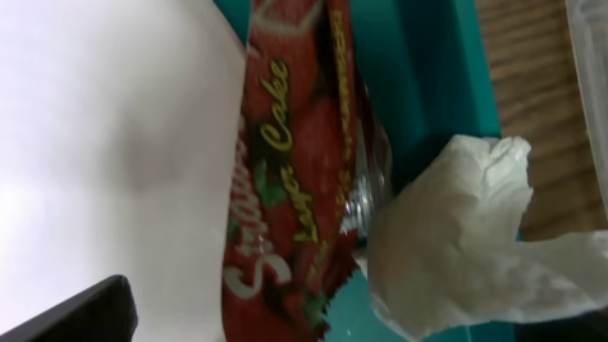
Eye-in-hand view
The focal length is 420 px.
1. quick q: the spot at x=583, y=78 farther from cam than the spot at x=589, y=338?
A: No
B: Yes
B
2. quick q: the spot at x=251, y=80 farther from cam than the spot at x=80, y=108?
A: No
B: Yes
A
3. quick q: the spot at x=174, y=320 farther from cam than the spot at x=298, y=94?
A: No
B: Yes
B
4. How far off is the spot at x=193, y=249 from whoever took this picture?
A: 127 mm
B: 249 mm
A
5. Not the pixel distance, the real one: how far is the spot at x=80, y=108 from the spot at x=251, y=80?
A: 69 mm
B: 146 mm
A
